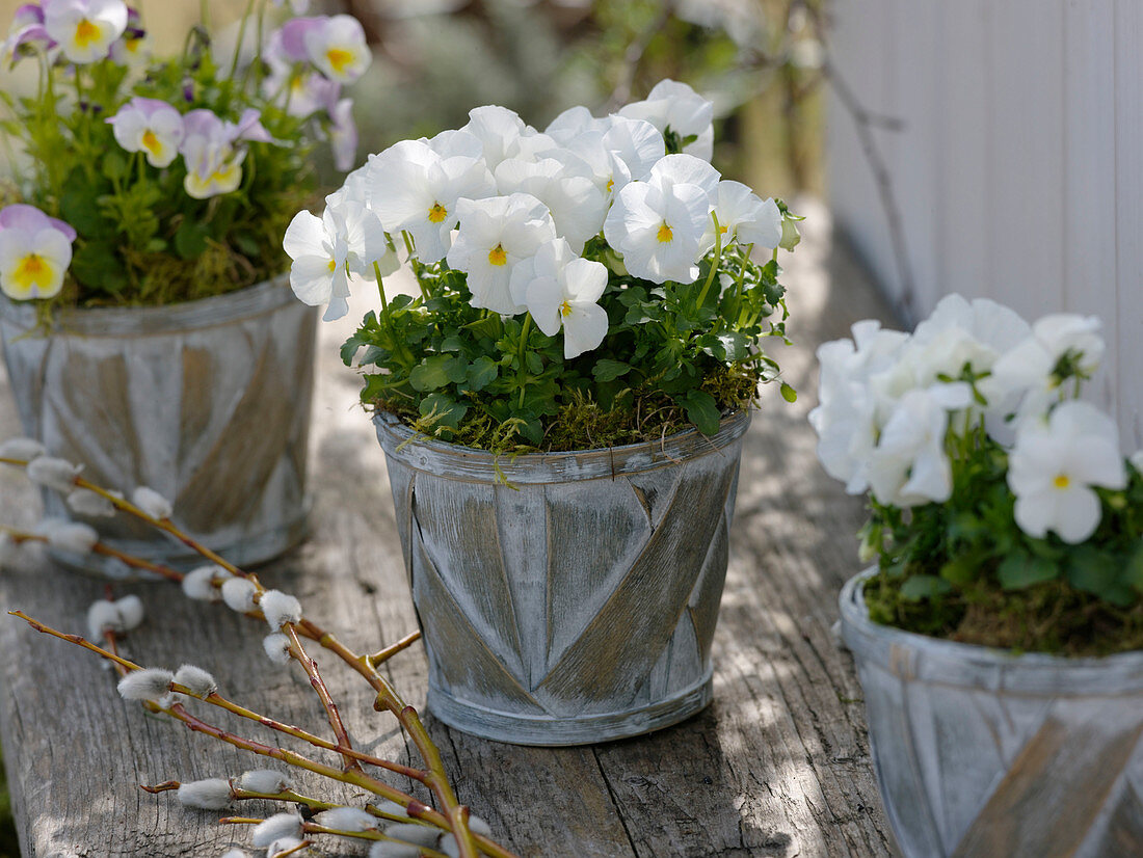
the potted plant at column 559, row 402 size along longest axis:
23.4cm
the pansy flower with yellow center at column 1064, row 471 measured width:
3.7cm
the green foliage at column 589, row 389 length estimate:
16.9cm
